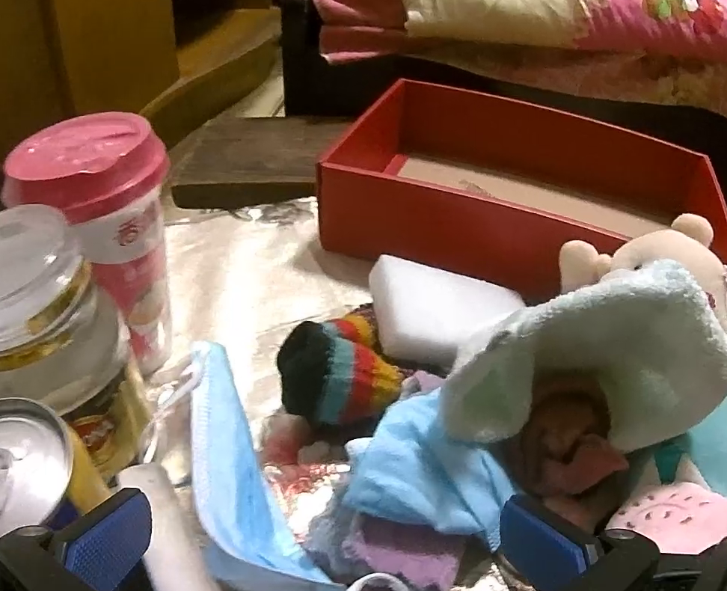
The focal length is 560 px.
Going straight from the pink cup at (99, 196) to the open red box at (479, 211) covers 21.5 centimetres.
From the camera's viewpoint, the farther of the open red box at (479, 211) and the blue face mask at (230, 435) is the open red box.
The estimated distance from the light blue cloth at (423, 465) to the white sponge at (442, 308) is 9.7 centimetres.
The camera sees the light blue cloth at (423, 465) at a depth of 21.1 centimetres.
The table at (256, 256) appears at a camera distance of 38.7 centimetres.
Relative to the camera, the pink cup at (99, 196) sits at a depth of 21.2 centimetres.
